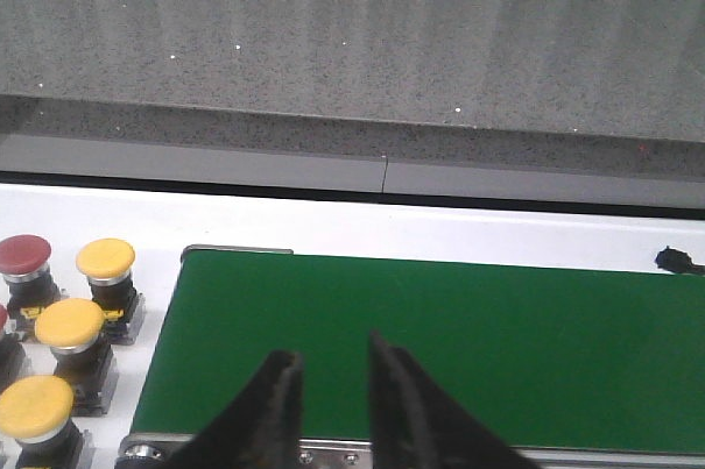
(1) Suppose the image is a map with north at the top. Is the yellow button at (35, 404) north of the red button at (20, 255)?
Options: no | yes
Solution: no
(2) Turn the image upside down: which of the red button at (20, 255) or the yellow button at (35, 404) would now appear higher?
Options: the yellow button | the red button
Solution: the yellow button
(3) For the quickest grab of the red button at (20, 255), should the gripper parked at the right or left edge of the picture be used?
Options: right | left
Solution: left
